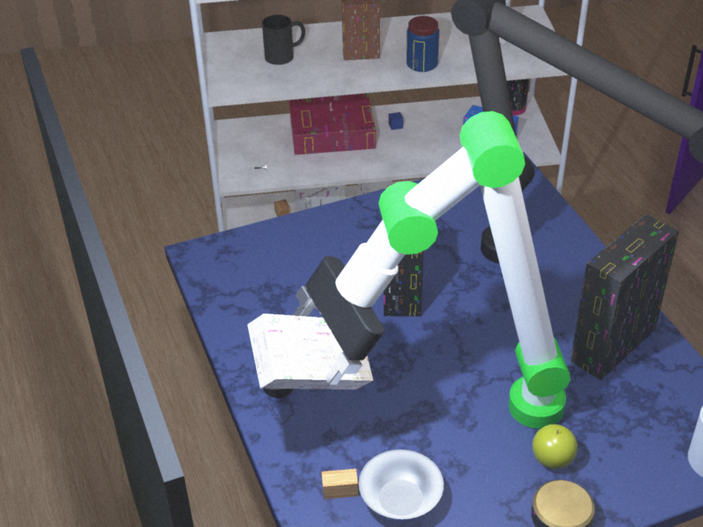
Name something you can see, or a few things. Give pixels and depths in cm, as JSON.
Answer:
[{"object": "box", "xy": [622, 296], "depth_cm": 163.3}, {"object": "can", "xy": [562, 505], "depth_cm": 152.9}]

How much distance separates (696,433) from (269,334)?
2.076ft

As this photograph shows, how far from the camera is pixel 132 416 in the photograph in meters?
1.342

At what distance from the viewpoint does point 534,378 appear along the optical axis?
5.252 feet

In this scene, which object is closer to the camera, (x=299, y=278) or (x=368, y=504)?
(x=368, y=504)

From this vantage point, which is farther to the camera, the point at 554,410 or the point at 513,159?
the point at 554,410

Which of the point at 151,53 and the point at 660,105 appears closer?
the point at 660,105

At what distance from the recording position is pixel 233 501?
7.744 ft

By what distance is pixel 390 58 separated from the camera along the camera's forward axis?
104.37 inches

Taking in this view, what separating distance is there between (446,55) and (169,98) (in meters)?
1.169

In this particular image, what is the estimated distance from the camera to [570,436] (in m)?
1.594

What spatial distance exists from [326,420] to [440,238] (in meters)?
0.467

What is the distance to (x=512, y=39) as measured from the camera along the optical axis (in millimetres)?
1683

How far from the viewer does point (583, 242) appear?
1987mm

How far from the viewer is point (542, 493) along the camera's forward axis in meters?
1.544

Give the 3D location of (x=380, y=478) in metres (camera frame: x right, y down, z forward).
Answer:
(0.042, 0.311, 1.598)

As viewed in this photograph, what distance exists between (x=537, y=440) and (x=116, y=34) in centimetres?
259.2

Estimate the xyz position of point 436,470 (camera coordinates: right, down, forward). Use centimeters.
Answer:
(12.2, 29.5, 157.5)
